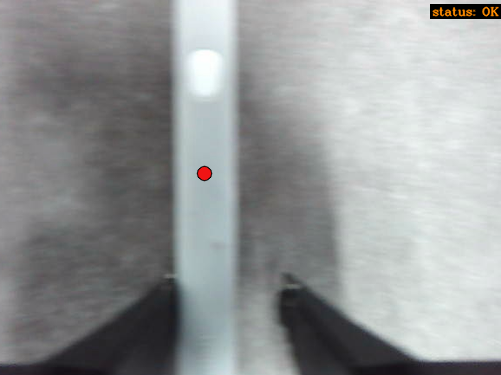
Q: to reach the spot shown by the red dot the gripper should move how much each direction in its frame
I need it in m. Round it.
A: left by 0.01 m; up by 0.04 m; forward by 0.01 m
